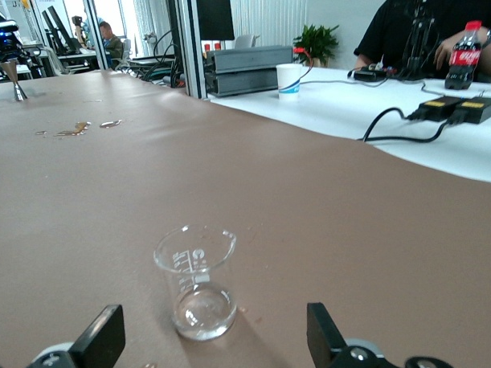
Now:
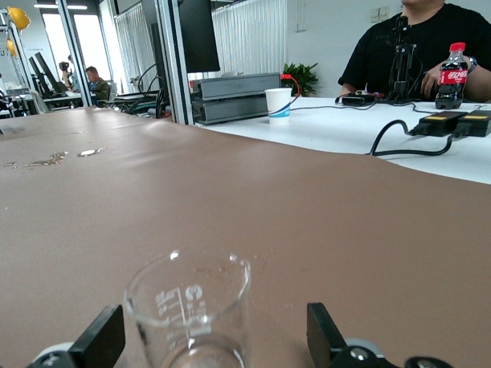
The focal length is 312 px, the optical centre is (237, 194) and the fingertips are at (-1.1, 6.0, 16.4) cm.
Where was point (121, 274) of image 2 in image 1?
[146, 238]
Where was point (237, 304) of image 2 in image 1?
[224, 262]
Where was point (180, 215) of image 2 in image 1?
[191, 191]
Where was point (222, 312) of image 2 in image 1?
[214, 266]
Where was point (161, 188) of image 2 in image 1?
[176, 164]
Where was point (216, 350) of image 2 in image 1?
[212, 293]
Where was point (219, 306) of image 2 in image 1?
[214, 263]
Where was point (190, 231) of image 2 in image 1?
[199, 206]
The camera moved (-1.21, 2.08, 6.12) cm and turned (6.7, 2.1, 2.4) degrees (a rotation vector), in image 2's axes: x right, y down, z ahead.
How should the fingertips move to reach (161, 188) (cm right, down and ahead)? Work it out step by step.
Same point in image 1: (176, 164)
Lens distortion: small
Without the rotation = (176, 164) rotated by (-6.7, -2.1, -2.4) degrees = (164, 203)
Disparity in y = 203 - 188 = 15 px
Pixels from centre = 203 - 194 = 9 px
Depth = (focal length × move down - pixels from centre × move ahead) / disparity = (312 × 2.08 - 9 × 6.12) / 15 = (648.96 - 55.08) / 15 = 593.88 / 15 = 39.6 cm
Right of the camera = (x - centre x) × depth / focal length = (161 - 237) × 39.6 / 312 = -9.6 cm
Down from the camera = (y - centre y) × depth / focal length = (188 - 194) × 39.6 / 312 = -0.8 cm
From the fingertips = (right, down, depth) - fingertips = (-9.6, -0.8, 39.6) - (-1.1, 6.0, 16.4) = (-8.5, -6.8, 23.2) cm
Between the fingers? no
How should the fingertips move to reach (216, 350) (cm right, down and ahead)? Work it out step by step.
Same point in image 1: (212, 293)
Lens distortion: small, but the shift is too small to rely on once the turn is undone
Depth by eye ≈ 16.0 cm
Right of the camera = (x - centre x) × depth / focal length = (216 - 237) × 16.0 / 312 = -1.1 cm
Down from the camera = (y - centre y) × depth / focal length = (350 - 194) × 16.0 / 312 = 8.0 cm
From the fingertips = (right, down, depth) - fingertips = (-1.1, 8.0, 16.0) - (-1.1, 6.0, 16.4) = (0.0, 2.0, -0.4) cm
Between the fingers? no
